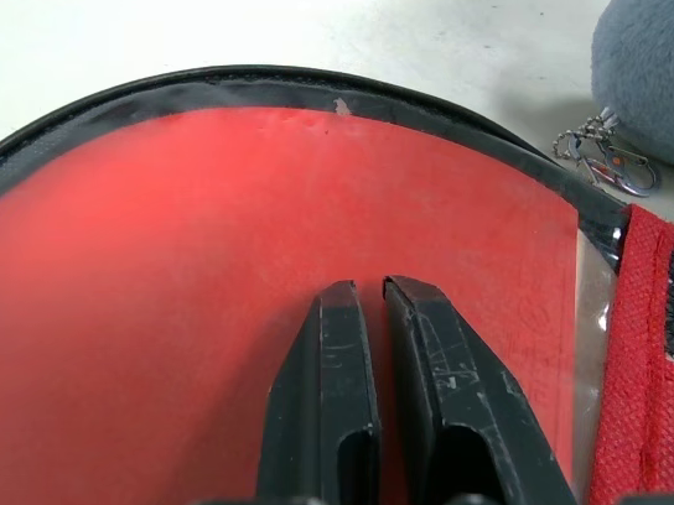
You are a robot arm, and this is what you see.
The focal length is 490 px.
Is it more than 200 mm from the camera to the spot at 119,188?
Answer: no
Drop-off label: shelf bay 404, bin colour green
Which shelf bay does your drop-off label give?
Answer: Bay 404
Which lies at the greater depth: the metal clip at 607,165 or the point at 174,277?
Answer: the metal clip
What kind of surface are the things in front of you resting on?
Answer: They are resting on a whitish surface with a few small dark marks.
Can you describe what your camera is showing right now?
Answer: My two dark gripper fingers are over a large, rounded red item with black edging, which has red woven fabric at its right side. At the top right there is a fuzzy grey-blue object with a ball chain and a metal clip. Everything is on a pale surface with a few small marks.
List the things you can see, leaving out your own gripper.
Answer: Red item with black edging, fuzzy grey-blue object, ball chain, metal clip
